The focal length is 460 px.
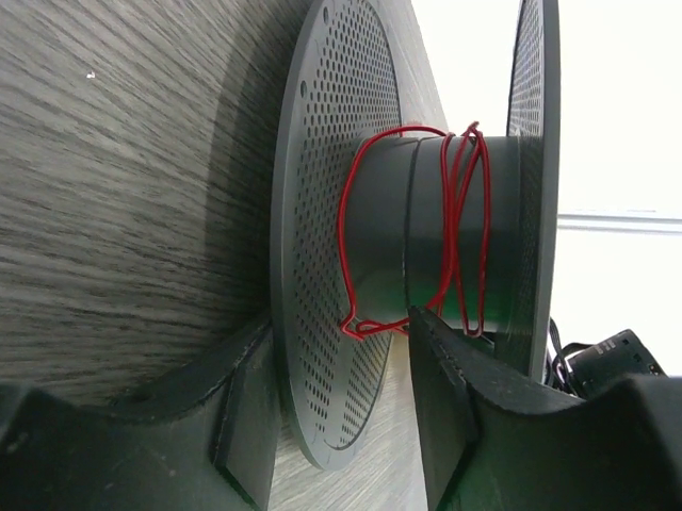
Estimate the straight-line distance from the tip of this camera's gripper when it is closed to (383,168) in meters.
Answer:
0.06

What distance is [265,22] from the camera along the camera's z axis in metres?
0.14

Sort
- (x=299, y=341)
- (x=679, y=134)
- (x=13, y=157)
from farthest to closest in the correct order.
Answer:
(x=679, y=134) → (x=299, y=341) → (x=13, y=157)

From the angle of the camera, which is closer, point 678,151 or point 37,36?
point 37,36

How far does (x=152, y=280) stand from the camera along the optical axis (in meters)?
0.10

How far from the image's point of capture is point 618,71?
526mm

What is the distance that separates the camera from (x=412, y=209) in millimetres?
158

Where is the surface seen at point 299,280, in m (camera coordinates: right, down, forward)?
(-0.012, 0.008, 0.139)

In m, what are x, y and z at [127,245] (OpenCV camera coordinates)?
(-0.044, -0.002, 0.095)

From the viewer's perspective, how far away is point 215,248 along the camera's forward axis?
123 millimetres

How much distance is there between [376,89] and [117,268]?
0.15 metres

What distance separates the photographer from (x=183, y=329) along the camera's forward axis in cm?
11.3

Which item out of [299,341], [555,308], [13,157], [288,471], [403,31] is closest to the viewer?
[13,157]

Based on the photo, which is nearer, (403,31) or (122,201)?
(122,201)

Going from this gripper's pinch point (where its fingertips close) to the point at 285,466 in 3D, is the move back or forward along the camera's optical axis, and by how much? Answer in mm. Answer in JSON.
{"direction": "forward", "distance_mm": 19}

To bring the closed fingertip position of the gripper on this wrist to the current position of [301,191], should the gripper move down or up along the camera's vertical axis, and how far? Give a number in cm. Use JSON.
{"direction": "up", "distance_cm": 3.8}

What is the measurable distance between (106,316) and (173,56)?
58 millimetres

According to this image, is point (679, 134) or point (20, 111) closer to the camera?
point (20, 111)

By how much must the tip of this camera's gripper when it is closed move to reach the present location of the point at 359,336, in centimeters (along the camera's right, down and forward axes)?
(0.6, 1.5, 4.3)

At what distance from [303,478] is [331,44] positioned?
0.537ft

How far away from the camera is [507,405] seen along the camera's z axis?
0.07m

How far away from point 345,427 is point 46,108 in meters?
0.16

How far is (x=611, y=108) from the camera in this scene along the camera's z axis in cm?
55.6

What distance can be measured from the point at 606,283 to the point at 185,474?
32.06 inches

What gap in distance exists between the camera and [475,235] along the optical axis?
0.15 m

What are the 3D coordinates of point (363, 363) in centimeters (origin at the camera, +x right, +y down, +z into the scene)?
(1.1, 5.0, 21.1)
